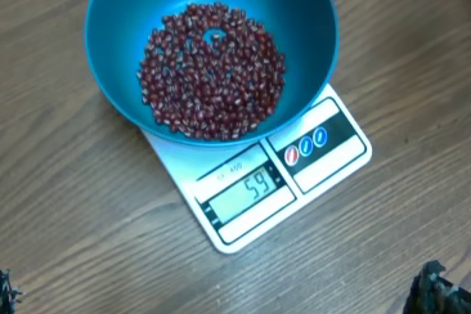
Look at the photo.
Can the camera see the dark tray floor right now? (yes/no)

No

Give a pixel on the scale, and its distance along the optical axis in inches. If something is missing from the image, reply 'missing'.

<324, 175>, 13 in

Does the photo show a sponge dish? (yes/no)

No

